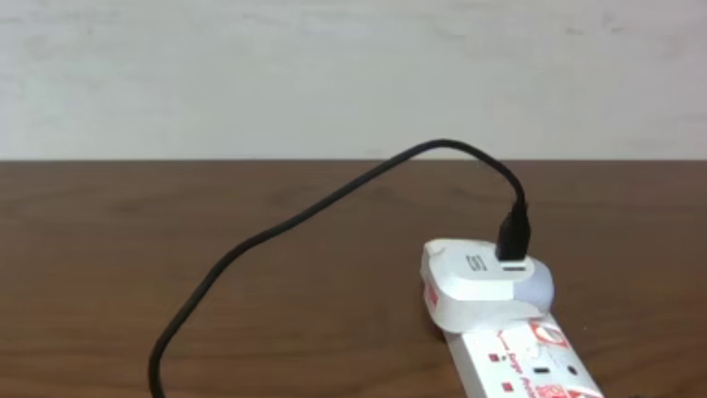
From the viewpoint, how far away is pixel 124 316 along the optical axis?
378mm

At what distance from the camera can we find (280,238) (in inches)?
18.84

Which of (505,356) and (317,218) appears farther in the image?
(317,218)

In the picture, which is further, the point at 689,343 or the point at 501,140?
the point at 501,140

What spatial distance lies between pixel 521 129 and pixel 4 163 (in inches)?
20.87

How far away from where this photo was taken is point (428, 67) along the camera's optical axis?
1.954 ft

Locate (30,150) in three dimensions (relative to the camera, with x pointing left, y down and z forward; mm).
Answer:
(331, -51, 587)

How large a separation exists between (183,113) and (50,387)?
0.333 m

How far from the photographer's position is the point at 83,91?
1.864 ft

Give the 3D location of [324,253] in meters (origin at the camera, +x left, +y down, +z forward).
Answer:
(0.023, 0.042, 0.462)

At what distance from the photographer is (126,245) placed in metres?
0.454

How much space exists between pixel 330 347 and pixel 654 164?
1.502 feet

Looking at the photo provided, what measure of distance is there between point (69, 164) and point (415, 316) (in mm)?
394

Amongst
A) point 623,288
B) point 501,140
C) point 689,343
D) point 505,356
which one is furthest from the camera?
point 501,140

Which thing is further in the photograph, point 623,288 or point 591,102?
point 591,102

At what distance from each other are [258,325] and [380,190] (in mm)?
224

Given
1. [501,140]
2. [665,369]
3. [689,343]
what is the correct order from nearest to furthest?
[665,369]
[689,343]
[501,140]

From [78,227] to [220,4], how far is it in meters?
0.238

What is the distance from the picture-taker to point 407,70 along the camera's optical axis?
595mm

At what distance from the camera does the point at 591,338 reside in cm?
39.0

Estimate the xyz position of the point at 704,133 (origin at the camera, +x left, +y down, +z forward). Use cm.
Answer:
(-36.1, -6.6, 65.8)

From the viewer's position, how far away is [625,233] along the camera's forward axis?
1.699ft

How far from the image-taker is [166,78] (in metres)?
0.572
